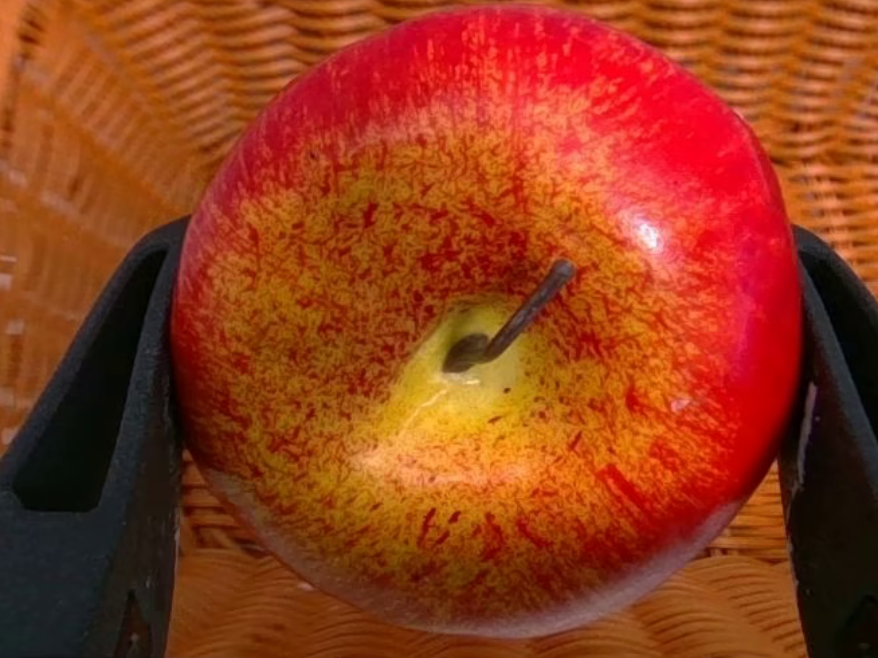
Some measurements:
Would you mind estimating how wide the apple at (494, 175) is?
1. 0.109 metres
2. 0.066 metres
2. 0.066 metres
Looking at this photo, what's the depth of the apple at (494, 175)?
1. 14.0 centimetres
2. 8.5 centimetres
2. 8.5 centimetres
